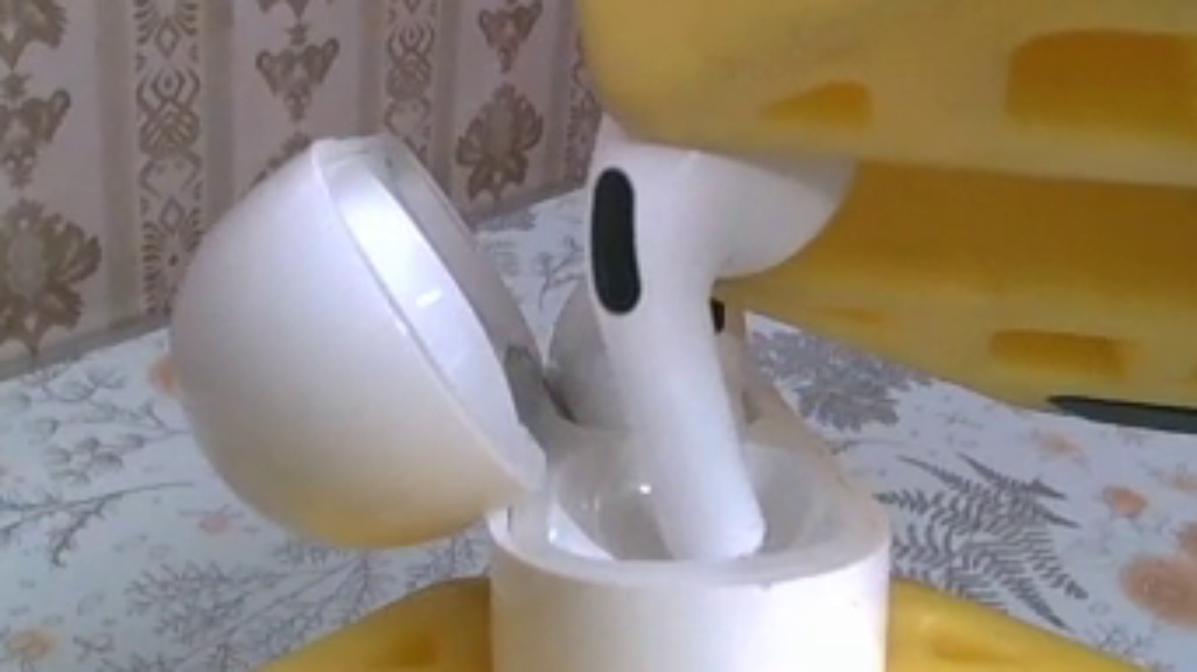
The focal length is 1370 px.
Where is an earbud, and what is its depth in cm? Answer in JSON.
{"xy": [684, 222], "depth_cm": 7.1}
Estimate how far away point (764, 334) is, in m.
0.679
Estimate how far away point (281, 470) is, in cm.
6.6
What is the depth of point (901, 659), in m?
0.074
